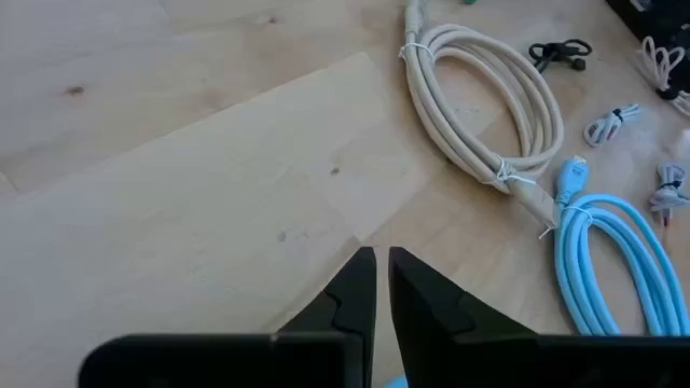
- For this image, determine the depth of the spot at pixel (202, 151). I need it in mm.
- 152 mm
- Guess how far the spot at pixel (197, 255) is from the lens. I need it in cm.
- 13.5 cm
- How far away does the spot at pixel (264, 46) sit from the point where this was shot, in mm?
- 189 mm
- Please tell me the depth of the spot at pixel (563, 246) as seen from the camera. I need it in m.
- 0.224 m
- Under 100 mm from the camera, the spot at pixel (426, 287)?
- yes
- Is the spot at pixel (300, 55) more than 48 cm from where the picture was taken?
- no
